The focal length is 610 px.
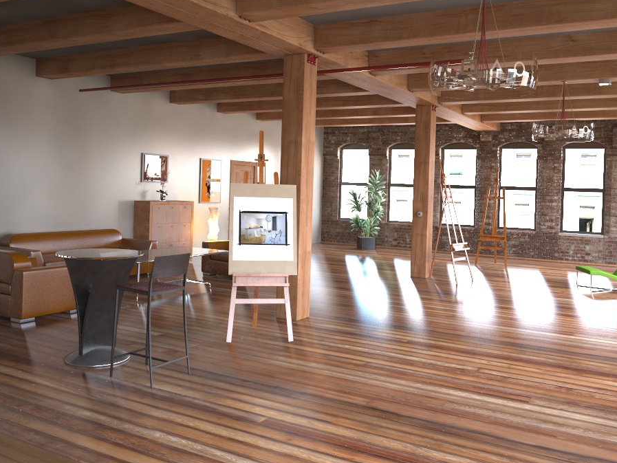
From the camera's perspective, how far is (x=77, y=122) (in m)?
10.0

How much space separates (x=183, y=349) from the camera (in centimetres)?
576

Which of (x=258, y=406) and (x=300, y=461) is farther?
(x=258, y=406)

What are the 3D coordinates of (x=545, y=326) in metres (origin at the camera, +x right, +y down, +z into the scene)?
(2.79, 1.11, 7.22)

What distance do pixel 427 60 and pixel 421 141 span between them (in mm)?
3237

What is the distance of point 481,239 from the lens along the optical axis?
1306 centimetres

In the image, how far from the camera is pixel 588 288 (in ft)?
33.7

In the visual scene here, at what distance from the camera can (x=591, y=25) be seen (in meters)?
5.52

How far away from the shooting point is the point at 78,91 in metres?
10.00

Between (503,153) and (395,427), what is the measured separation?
1217cm

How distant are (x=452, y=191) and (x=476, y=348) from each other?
9994 millimetres

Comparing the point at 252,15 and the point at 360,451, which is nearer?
the point at 360,451

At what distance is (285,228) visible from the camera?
6327 mm

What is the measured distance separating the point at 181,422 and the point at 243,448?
58cm

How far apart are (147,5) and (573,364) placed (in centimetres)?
499

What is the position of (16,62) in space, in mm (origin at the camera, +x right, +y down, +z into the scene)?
(-4368, -2518, 9014)

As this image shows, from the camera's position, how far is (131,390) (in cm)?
459

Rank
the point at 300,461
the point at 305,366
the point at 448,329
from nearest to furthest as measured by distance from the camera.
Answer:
the point at 300,461 → the point at 305,366 → the point at 448,329

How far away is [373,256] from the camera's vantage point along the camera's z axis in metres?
14.1

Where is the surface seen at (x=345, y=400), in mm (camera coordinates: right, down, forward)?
(270, 1224, 4505)

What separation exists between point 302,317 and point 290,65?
9.68 feet

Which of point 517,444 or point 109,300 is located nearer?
point 517,444

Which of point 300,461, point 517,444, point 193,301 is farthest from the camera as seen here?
point 193,301
